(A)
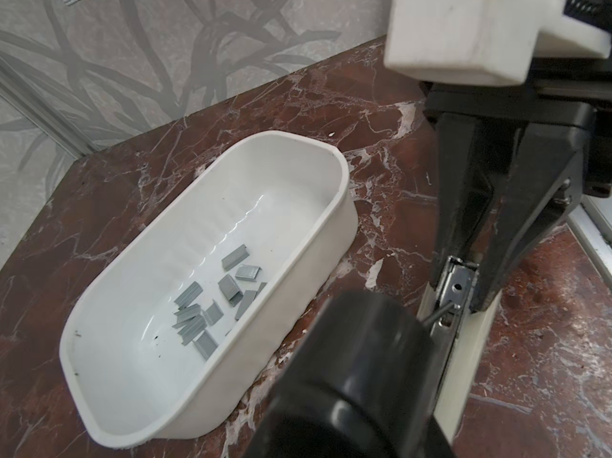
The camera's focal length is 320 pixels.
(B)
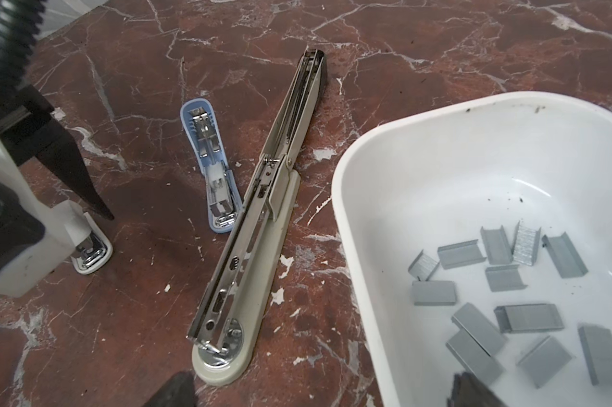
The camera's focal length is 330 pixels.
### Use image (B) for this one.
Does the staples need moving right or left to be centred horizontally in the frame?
left

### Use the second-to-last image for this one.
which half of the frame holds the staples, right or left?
left

